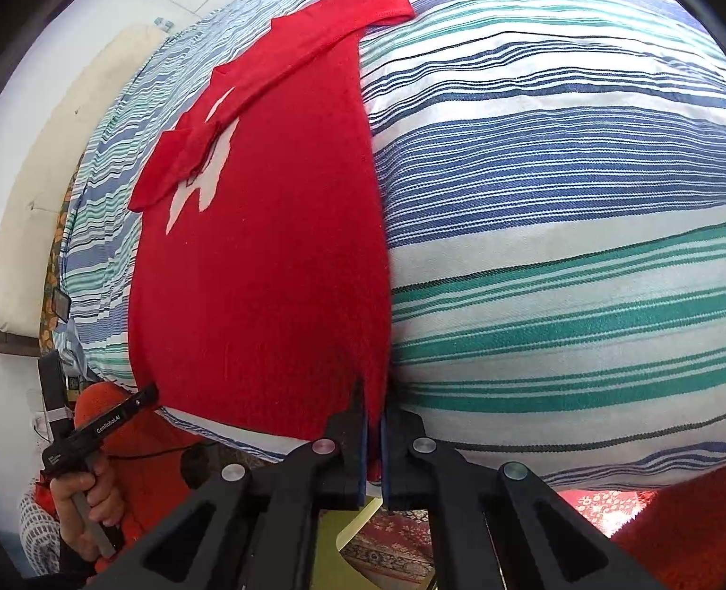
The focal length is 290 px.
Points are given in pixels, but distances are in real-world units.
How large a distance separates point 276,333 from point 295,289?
23mm

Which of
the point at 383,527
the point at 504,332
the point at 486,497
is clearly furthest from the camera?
the point at 383,527

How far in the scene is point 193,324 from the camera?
0.592 feet

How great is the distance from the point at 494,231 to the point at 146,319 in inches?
12.48

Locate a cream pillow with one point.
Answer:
(38, 202)

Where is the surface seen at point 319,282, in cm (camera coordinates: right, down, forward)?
(-1.8, -0.5, 12.4)

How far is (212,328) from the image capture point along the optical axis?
0.165 metres

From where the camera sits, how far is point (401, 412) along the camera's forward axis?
0.091 metres

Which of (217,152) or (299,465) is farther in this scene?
(217,152)

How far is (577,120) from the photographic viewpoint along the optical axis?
0.246 ft

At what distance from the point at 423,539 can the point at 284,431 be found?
643 mm

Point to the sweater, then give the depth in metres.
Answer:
(265, 282), 0.142 metres

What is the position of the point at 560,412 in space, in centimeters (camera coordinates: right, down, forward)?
(5.7, 3.3, 6.4)

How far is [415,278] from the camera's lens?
98 millimetres

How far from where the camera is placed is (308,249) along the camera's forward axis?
0.424 ft

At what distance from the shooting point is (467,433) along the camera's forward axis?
82mm

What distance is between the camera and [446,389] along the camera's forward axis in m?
0.087

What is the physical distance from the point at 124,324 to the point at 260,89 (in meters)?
0.338

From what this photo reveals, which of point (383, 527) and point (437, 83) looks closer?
point (437, 83)
